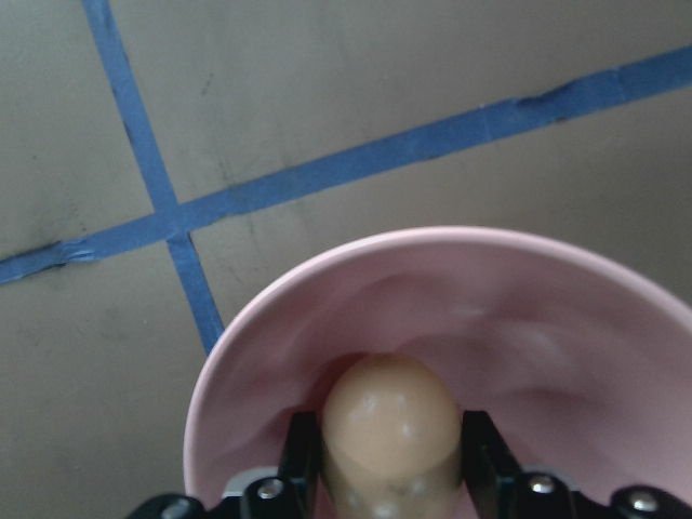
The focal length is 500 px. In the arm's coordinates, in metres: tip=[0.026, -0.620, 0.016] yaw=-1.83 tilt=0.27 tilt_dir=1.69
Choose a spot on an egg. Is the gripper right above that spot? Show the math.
Egg: pixel (390, 416)
Spot straight below the gripper: (387, 440)
Error right in the picture ≈ 0.005 m
Error up in the picture ≈ 0.021 m
Picture right, in the arm's axes = (cos(yaw), sin(yaw)) = (cos(-1.83), sin(-1.83)) = (-0.256, -0.967)
Picture up, in the arm's axes = (-sin(yaw), cos(yaw)) = (0.967, -0.256)
Move = error right × picture right + error up × picture up = 0.005 × (-0.256, -0.967) + 0.021 × (0.967, -0.256) = (0.019, -0.010) m
Target = tip + move = (0.026, -0.620) + (0.019, -0.010) = (0.045, -0.630) m
Distance to move = √(0.019² + (-0.010)²) = 0.021 m
Lined up (within 0.02 m)? 0.021 ≥ 0.02, so no
